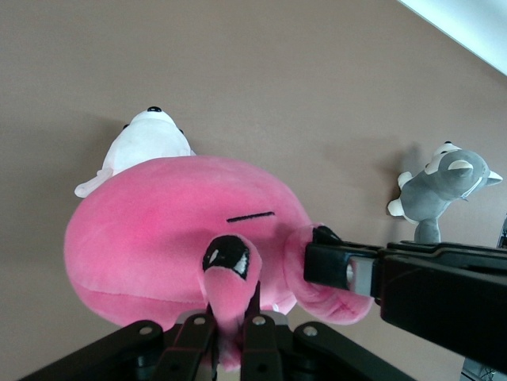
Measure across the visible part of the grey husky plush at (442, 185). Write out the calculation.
Real span ~ 19.2 cm
Edge pixels: (407, 220), (475, 153)
Apparent span = sqrt((475 - 407)**2 + (220 - 153)**2) = 95 px
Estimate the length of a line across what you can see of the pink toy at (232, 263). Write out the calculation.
Real span ~ 16.9 cm
Edge pixels: (82, 202), (361, 317)
Apparent span = sqrt((361 - 82)**2 + (317 - 202)**2) = 302 px
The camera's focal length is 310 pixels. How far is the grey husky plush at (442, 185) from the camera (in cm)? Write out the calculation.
Depth = focal length * real span / apparent span = 310 * 19.2 / 95 = 62.7 cm
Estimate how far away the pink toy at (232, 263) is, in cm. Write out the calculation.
Depth = focal length * real span / apparent span = 310 * 16.9 / 302 = 17.3 cm
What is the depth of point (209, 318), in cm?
12.1
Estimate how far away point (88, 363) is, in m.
0.093
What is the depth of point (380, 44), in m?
0.655
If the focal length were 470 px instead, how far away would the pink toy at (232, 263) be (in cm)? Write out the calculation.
Depth = focal length * real span / apparent span = 470 * 16.9 / 302 = 26.3 cm
